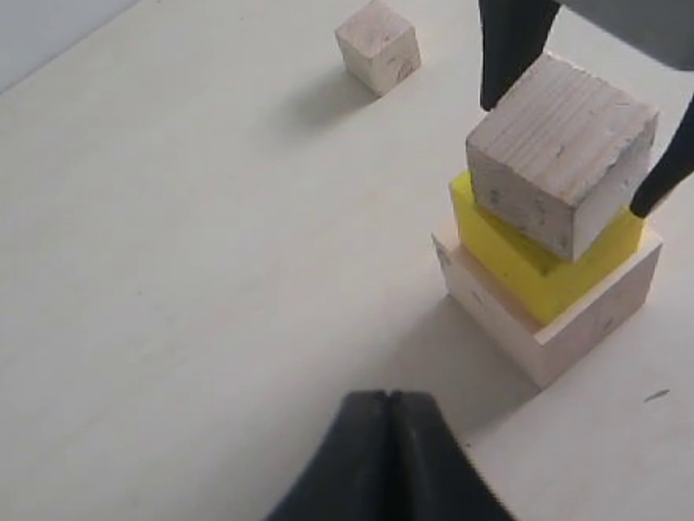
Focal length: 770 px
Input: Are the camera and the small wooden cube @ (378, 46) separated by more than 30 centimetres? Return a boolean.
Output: true
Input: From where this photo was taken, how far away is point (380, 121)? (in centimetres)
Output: 53.2
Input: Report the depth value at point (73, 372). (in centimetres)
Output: 50.2
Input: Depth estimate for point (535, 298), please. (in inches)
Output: 13.2
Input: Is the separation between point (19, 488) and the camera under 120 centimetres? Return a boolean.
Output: true
